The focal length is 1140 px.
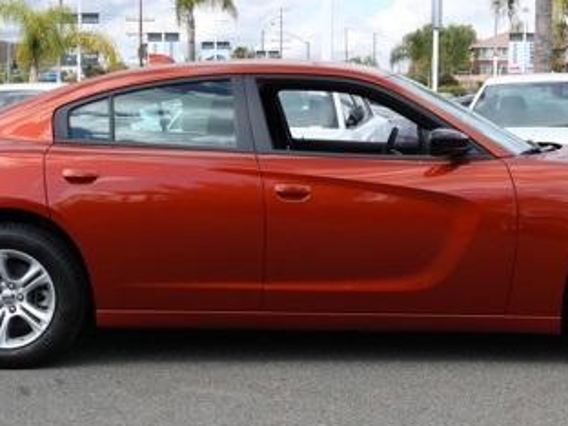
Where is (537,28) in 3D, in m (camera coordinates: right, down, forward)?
(5.24, -3.82, 23.32)

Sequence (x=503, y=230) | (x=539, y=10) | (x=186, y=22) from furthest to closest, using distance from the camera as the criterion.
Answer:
(x=186, y=22), (x=539, y=10), (x=503, y=230)

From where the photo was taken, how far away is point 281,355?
5855 millimetres

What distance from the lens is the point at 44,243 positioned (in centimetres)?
557

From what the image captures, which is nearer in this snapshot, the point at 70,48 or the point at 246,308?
the point at 246,308

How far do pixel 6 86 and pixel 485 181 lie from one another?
23.2ft

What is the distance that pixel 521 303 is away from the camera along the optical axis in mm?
5450

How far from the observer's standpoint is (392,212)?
213 inches

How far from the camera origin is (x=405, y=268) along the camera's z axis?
5.42m

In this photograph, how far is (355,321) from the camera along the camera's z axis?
18.1ft

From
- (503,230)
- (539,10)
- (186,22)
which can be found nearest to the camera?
(503,230)

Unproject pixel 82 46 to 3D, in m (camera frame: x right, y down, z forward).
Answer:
(-8.83, -7.32, 50.15)

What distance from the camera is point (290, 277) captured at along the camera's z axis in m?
5.49

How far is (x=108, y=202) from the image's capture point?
551cm

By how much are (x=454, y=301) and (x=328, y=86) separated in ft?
4.08

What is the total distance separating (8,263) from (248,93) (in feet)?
4.75

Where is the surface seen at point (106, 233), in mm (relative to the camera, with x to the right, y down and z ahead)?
(-854, 100, 5513)

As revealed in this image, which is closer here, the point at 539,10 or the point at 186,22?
the point at 539,10

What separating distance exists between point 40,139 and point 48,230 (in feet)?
1.50

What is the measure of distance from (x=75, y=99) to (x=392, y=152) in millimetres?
1625

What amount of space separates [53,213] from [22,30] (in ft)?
141

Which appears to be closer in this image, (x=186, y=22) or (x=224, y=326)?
(x=224, y=326)

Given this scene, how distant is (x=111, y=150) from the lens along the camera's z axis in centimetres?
564
